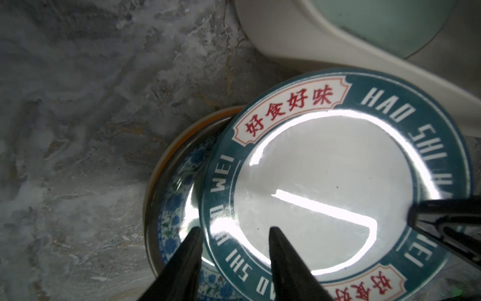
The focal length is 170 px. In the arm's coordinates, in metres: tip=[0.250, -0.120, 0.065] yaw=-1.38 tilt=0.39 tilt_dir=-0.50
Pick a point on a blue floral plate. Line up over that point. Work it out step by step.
Blue floral plate: pixel (176, 206)
Going straight down, the gripper lands at: (227, 218)
Offset right in the picture ≈ -0.034 m
Offset up in the picture ≈ 0.005 m
Picture right, in the arm's axes = (cos(yaw), sin(yaw)) = (cos(-1.38), sin(-1.38)) = (0.190, -0.982)
Picture up, in the arm's axes = (-sin(yaw), cos(yaw)) = (0.982, 0.190)
Move = offset right × picture right + offset up × picture up = -0.034 × (0.190, -0.982) + 0.005 × (0.982, 0.190) = (-0.002, 0.034) m
Goal = tip + move = (0.250, -0.120) + (-0.002, 0.034) = (0.248, -0.086) m
Length of the move = √((-0.002)² + 0.034²) = 0.034 m
Lined up before the move (within 0.02 m)? 0.034 ≥ 0.02, so no
